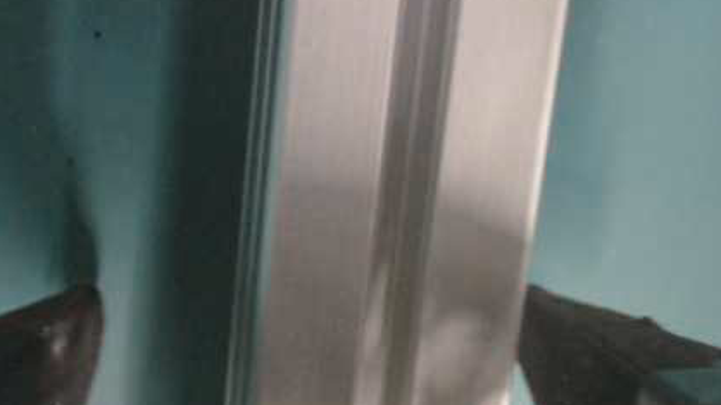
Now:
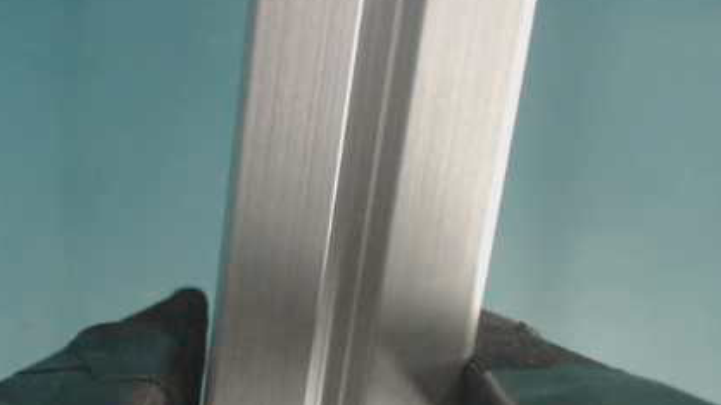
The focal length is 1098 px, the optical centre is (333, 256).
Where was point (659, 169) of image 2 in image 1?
out of view
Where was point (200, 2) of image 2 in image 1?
out of view
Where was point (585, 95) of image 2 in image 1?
out of view
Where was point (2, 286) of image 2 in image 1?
out of view
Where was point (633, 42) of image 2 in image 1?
out of view
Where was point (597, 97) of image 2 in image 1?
out of view
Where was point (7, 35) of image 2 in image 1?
out of view
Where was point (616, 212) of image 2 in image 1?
out of view
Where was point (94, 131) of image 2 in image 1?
out of view
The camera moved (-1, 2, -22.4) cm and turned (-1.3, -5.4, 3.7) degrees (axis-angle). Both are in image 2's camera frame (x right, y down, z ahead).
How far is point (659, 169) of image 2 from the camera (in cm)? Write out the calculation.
Match in image 1: out of view, so can't triangulate
Depth ≈ 41.4 cm
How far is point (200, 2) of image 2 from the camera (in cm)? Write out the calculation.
Match in image 1: out of view, so can't triangulate
Depth ≈ 39.7 cm
